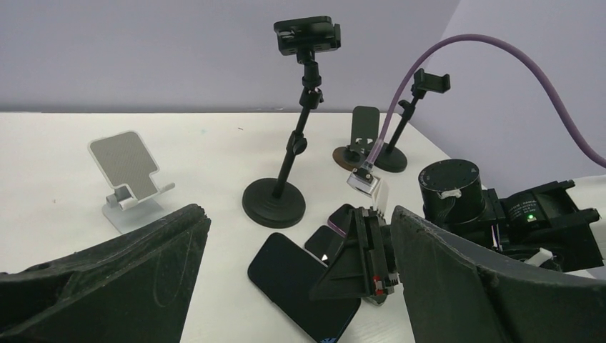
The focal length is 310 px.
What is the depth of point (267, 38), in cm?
69.8
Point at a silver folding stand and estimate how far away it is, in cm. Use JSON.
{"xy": [118, 151], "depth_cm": 39.6}
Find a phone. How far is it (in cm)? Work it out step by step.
Position in the image: (284, 269)
Edges: (260, 249), (346, 327)
Apparent size = √((346 - 260)² + (327 - 249)²) = 116 px
True size ≈ 14.9 cm
Distance from the camera = focal length · true size / apparent size = 310 · 14.9 / 116 = 39.8 cm
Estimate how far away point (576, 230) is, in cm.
26.4
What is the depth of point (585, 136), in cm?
66.9
